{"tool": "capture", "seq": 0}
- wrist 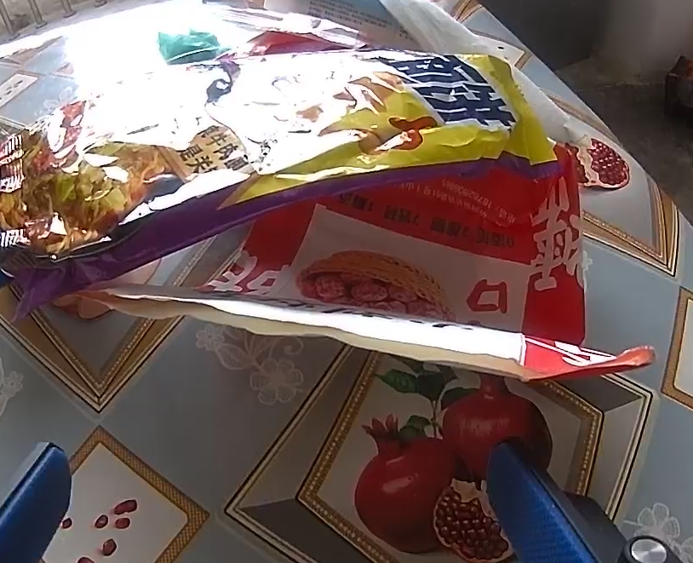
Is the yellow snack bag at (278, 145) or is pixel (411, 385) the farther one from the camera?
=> Looks like pixel (411, 385).
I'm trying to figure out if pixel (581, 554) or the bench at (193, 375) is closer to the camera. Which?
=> Pixel (581, 554) is closer to the camera.
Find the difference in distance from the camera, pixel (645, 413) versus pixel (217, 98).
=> 2.7 centimetres, approximately.
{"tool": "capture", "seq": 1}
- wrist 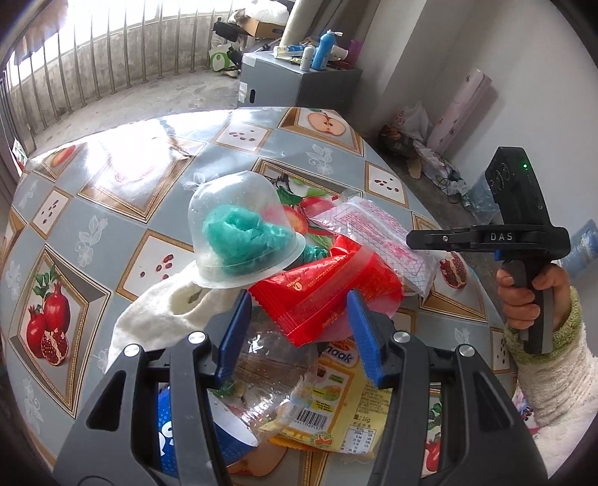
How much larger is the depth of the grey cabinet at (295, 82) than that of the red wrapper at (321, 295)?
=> I'd say 63.0 centimetres.
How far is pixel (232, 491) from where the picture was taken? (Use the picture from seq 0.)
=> Pixel (232, 491) sits about 19.0 centimetres away.
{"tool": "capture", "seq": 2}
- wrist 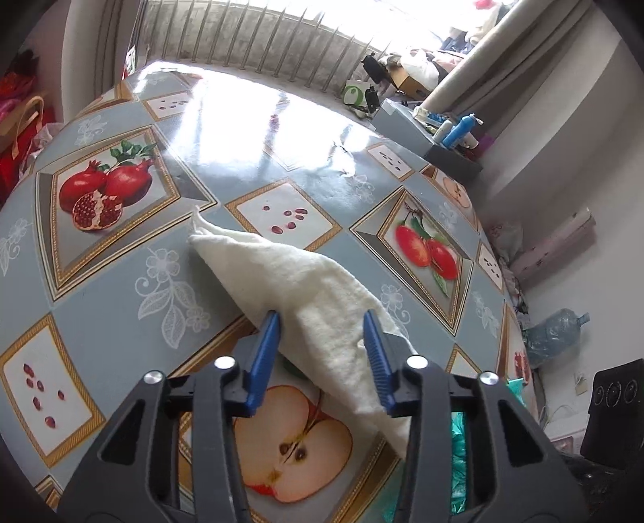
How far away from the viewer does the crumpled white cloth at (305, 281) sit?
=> 12.7 centimetres.
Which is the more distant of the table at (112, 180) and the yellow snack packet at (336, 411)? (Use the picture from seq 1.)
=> The table lies farther out.
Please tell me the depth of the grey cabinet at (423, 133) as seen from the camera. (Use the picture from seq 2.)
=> 83.7 centimetres from the camera.
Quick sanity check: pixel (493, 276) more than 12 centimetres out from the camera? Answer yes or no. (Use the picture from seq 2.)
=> Yes.
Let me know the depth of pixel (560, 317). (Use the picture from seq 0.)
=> Pixel (560, 317) sits about 21.7 centimetres away.
